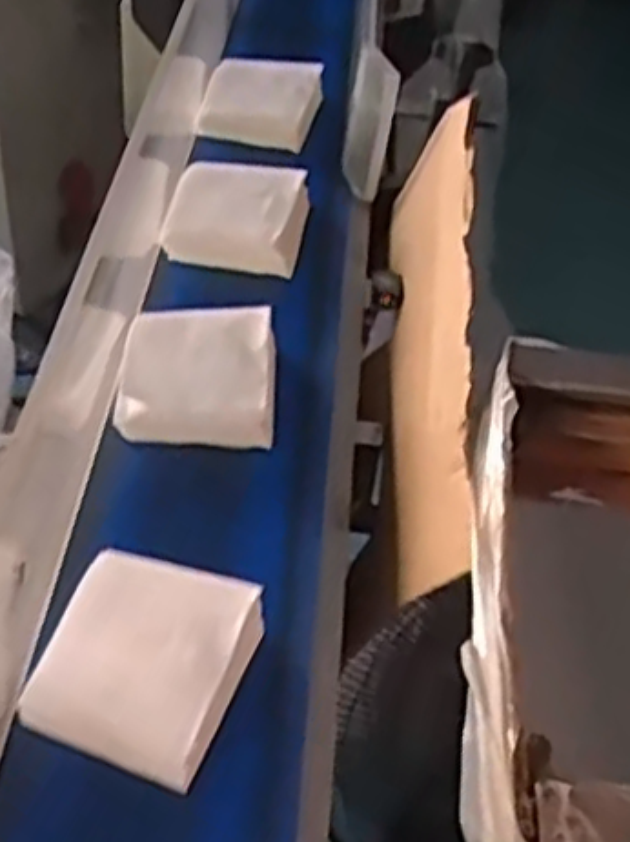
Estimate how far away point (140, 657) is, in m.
0.53
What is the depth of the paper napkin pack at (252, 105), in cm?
96.1
